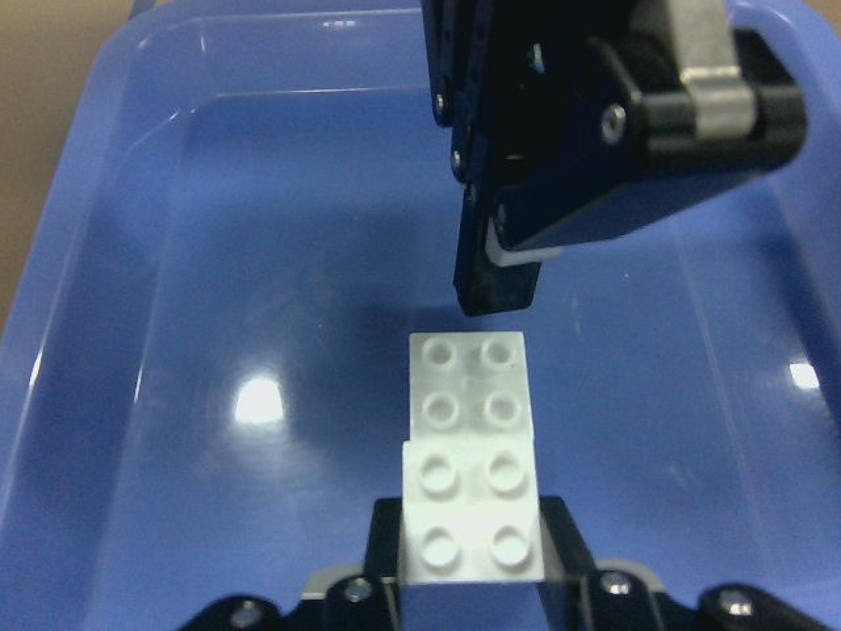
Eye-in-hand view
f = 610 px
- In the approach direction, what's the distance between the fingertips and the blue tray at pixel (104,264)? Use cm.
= 3
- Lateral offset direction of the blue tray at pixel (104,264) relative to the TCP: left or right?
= left
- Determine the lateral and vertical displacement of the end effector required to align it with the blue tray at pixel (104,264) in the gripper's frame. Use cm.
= left 11, up 7
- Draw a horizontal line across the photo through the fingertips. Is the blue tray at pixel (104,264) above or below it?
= above
